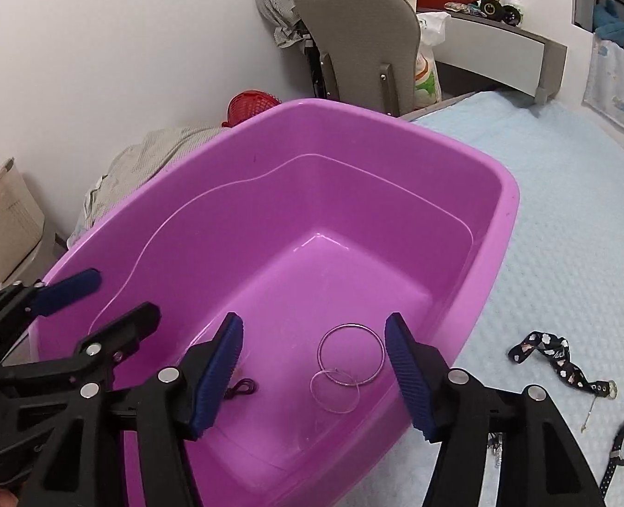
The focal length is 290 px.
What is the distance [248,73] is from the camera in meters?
1.023

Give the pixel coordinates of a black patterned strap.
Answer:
(558, 355)

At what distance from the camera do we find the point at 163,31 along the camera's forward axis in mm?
697

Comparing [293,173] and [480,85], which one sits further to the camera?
[480,85]

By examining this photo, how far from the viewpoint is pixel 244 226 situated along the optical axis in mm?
312

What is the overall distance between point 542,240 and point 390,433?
0.424 metres

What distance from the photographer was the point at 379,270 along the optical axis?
348 mm

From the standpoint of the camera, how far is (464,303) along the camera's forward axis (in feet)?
0.387

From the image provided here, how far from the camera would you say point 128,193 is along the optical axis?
0.735m

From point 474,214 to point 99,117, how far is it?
46.27 inches

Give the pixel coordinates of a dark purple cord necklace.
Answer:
(242, 386)

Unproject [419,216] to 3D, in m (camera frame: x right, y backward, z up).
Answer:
(0.106, -0.265, 0.037)

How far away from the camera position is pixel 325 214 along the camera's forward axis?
37.2 cm

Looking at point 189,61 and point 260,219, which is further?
point 189,61

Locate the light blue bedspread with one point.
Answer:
(589, 239)

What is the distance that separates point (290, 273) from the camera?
36.1 cm

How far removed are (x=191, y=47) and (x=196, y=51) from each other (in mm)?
30

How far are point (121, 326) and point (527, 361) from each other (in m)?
0.377

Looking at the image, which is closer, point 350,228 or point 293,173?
point 293,173

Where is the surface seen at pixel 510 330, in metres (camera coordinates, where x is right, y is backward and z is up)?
(0.238, -0.271, -0.092)

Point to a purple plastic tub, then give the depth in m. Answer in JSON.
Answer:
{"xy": [504, 216], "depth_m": 0.148}
